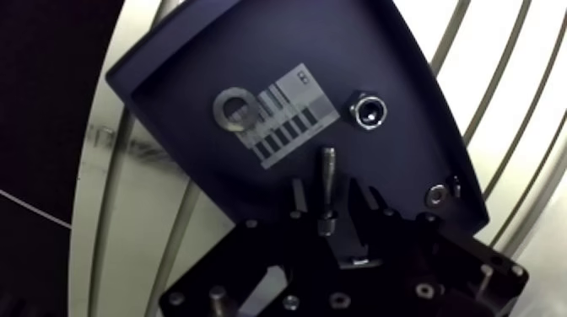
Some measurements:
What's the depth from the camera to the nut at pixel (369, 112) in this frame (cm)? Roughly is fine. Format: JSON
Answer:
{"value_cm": 16}
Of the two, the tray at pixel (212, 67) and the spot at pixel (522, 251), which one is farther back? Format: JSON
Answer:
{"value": "spot at pixel (522, 251)"}
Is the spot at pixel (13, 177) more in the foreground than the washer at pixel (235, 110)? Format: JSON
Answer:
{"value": false}
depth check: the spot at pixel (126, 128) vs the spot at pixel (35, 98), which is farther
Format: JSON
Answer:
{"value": "spot at pixel (35, 98)"}
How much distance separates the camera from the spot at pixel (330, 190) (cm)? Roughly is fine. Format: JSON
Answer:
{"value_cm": 18}
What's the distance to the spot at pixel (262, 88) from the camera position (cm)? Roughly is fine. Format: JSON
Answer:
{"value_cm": 16}
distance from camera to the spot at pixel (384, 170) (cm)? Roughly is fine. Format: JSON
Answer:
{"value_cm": 19}
